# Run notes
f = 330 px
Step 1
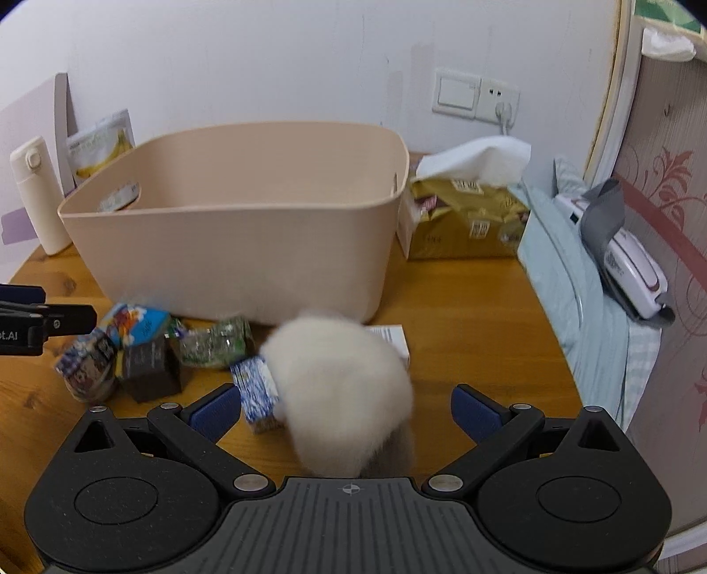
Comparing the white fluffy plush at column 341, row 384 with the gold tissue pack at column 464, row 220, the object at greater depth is the gold tissue pack.
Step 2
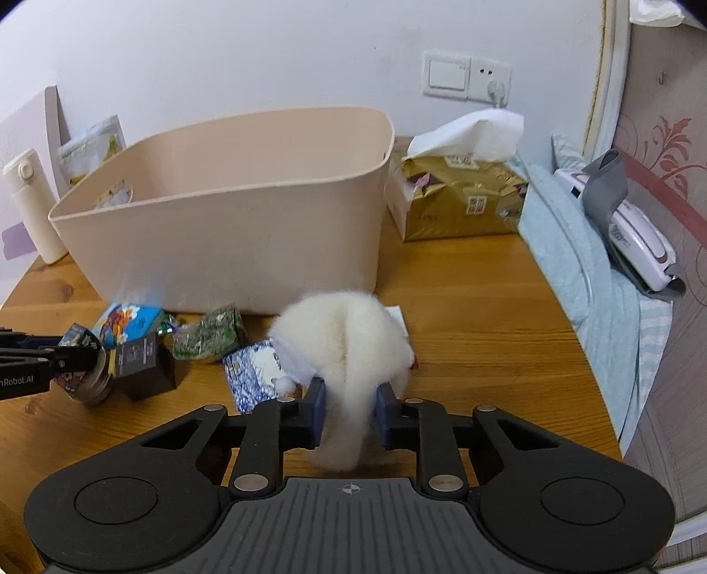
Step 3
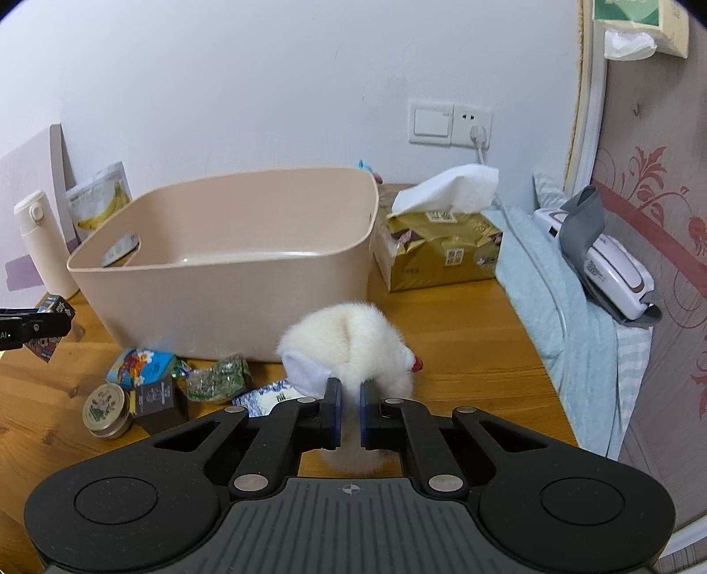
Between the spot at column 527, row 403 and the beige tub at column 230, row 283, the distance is 10 inches.
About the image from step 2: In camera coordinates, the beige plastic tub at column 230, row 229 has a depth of 7 inches.
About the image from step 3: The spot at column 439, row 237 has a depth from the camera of 13 inches.
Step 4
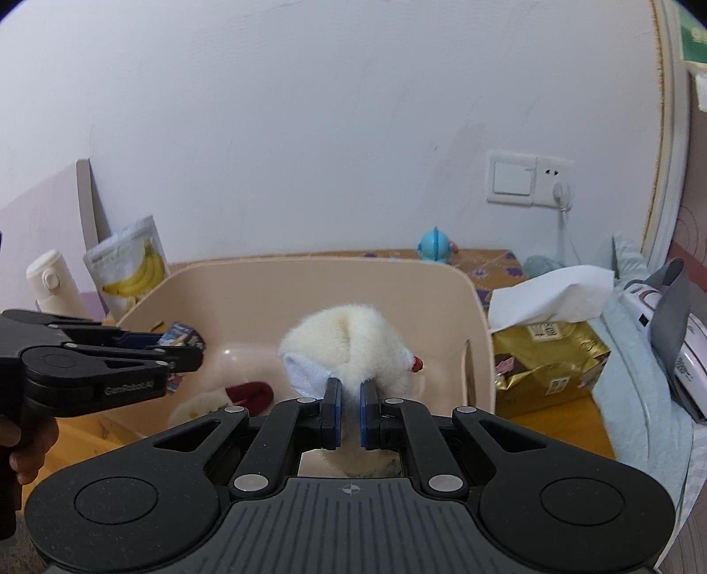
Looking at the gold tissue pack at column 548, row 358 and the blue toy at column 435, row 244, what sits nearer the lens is the gold tissue pack.
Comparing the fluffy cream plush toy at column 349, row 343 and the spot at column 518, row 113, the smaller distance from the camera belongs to the fluffy cream plush toy at column 349, row 343.
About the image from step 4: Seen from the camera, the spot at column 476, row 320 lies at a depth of 9 inches.
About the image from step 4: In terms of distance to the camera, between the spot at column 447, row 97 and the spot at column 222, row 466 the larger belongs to the spot at column 447, row 97.
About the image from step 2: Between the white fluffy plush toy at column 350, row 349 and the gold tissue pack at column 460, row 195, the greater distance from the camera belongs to the gold tissue pack.
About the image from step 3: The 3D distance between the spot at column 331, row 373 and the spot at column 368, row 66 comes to 23 inches.
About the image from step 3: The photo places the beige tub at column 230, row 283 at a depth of 8 inches.
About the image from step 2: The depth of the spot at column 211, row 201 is 6 inches.
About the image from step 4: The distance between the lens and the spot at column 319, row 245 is 23 inches.
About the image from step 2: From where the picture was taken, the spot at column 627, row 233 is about 13 inches away.
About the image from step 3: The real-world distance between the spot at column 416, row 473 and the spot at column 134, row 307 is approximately 10 inches.
